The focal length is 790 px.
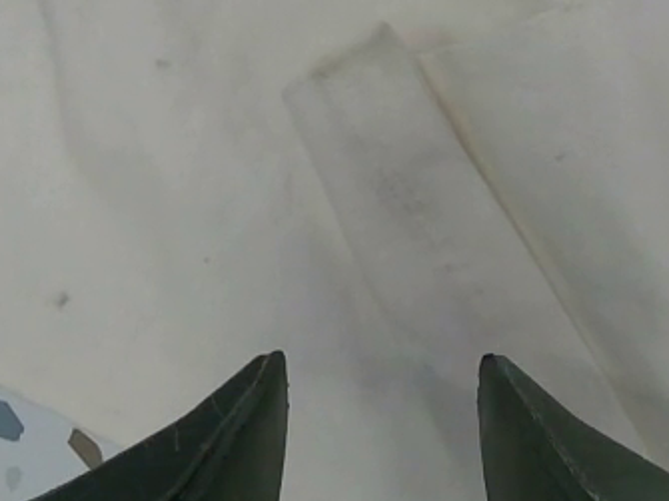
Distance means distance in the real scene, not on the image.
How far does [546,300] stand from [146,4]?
0.120 meters

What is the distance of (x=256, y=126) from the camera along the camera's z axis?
19.5 cm

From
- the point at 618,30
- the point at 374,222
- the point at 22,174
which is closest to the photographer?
the point at 618,30

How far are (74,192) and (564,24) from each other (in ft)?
0.426

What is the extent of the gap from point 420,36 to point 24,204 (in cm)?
11.5

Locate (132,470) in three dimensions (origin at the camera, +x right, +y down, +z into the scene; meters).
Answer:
(-0.023, 0.025, 0.091)

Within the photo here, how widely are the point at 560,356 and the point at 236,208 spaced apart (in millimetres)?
88

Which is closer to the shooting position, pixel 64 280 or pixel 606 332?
pixel 606 332

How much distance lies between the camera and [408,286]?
0.633ft

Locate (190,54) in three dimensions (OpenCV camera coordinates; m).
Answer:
(-0.035, -0.047, 0.195)

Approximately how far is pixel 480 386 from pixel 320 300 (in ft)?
0.169

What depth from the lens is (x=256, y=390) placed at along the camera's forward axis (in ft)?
0.397

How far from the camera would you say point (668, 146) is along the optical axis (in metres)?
0.170

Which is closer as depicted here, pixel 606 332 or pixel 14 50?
pixel 606 332

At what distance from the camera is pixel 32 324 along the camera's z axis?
0.224m

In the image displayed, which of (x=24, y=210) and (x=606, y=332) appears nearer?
(x=606, y=332)

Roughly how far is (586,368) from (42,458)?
15.7 centimetres

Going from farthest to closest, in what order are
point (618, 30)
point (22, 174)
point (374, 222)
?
point (22, 174)
point (374, 222)
point (618, 30)

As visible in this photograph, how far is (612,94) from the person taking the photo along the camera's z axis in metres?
0.171

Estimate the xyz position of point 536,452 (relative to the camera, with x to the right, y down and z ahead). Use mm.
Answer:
(25, 25, 94)

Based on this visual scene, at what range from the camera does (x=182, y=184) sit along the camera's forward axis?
203 millimetres

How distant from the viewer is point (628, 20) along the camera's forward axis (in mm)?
167

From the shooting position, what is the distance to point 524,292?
0.186m
